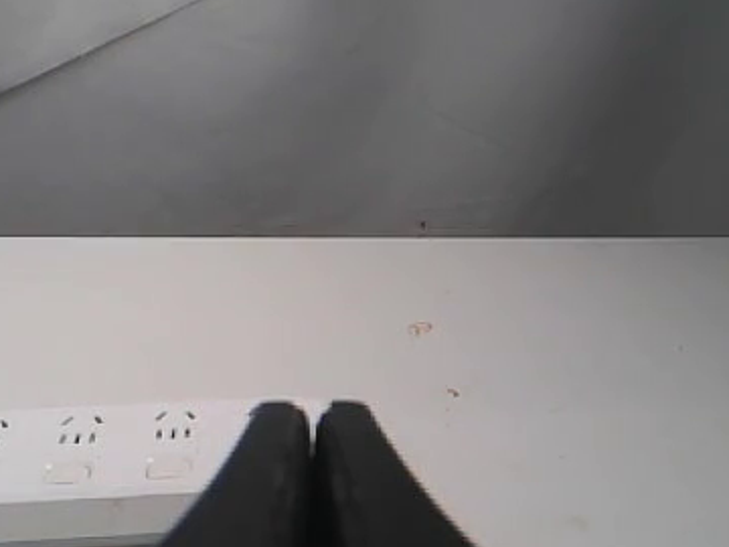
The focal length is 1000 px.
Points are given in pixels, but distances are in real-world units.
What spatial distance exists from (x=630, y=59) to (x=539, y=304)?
0.369 metres

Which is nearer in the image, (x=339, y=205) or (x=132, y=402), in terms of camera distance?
(x=132, y=402)

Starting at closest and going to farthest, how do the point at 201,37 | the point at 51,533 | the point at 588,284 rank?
1. the point at 51,533
2. the point at 588,284
3. the point at 201,37

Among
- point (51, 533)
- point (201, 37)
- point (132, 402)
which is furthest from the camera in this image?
point (201, 37)

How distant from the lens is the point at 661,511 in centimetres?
42.9

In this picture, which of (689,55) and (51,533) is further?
(689,55)

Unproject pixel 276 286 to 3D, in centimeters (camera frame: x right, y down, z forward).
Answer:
(-5.4, 0.8, 61.1)

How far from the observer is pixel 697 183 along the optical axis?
0.930m

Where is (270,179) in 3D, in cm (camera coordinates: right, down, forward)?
(-8.7, -8.7, 91.2)

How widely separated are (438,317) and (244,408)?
16.9 centimetres

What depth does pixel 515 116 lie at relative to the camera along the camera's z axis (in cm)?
89.3

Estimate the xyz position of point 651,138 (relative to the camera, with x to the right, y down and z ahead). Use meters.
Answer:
(0.254, -0.120, 0.909)

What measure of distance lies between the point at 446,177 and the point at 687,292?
0.345 metres

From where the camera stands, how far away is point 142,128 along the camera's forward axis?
2.882 feet

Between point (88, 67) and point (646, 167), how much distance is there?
50.5cm

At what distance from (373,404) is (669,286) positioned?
0.221m

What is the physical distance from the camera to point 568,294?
605 millimetres

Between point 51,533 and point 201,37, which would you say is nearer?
point 51,533

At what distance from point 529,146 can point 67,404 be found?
54.1 cm

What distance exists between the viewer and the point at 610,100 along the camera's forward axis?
89.0 centimetres

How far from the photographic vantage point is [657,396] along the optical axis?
0.508 m

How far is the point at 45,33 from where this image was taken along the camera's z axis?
0.827 meters

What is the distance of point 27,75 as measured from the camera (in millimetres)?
843
